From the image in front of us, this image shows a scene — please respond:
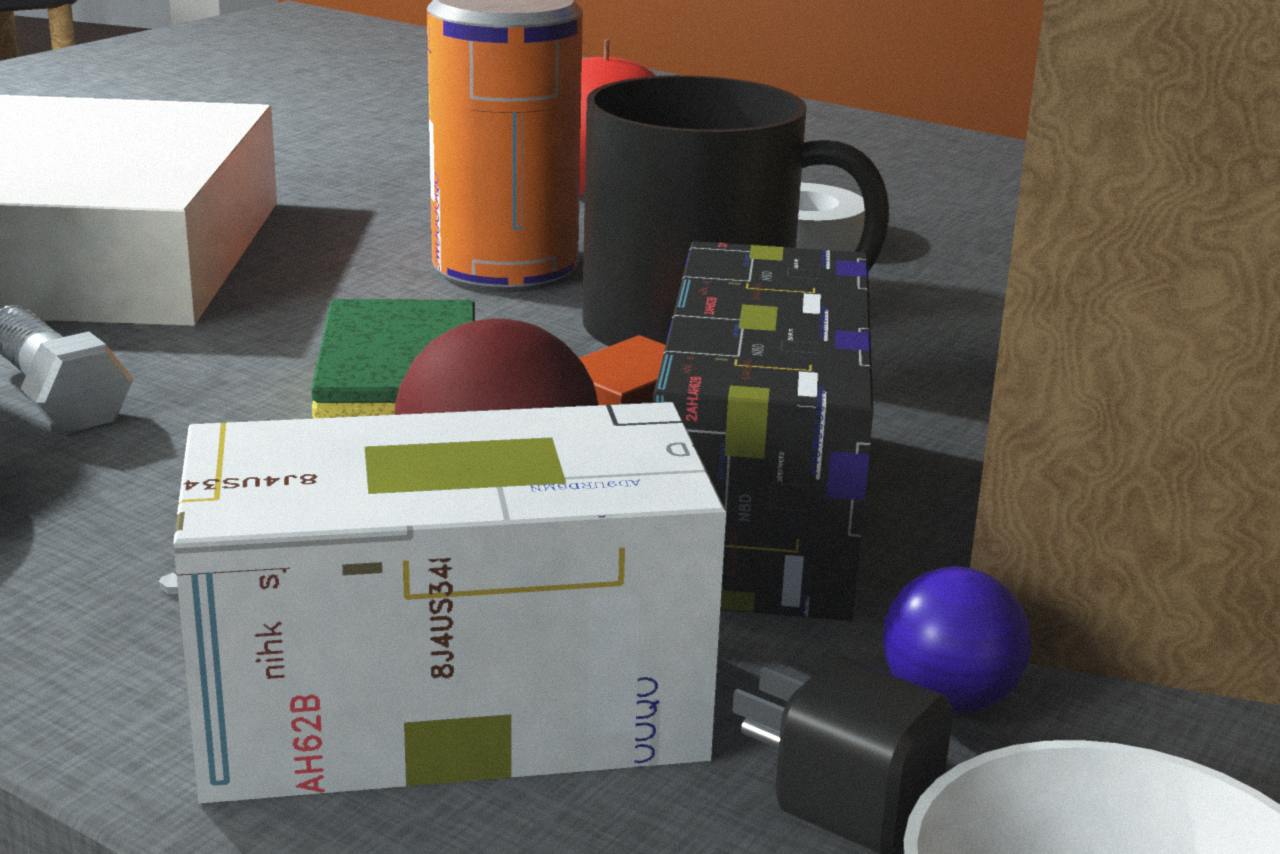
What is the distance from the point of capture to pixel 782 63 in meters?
1.081

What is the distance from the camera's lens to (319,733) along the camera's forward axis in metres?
0.422

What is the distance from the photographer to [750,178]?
2.170 feet

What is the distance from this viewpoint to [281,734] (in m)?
0.420

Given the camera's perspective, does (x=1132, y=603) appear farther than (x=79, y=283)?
No

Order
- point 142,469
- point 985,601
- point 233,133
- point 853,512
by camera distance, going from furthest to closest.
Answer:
point 233,133
point 142,469
point 853,512
point 985,601

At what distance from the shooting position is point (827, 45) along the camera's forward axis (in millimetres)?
1059

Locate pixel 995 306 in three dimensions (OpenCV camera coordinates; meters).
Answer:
(0.157, -0.053, 0.758)

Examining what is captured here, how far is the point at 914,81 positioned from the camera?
1035 mm

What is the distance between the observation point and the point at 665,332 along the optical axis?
0.685m

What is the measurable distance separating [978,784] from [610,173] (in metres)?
0.334

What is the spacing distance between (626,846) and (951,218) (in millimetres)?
524

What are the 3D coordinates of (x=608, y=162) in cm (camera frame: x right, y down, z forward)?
(-1.2, -10.4, 67.1)

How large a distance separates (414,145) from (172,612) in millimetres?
499

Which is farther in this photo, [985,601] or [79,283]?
[79,283]

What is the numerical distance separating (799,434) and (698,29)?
67.0 cm

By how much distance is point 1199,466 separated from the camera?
1.503 feet
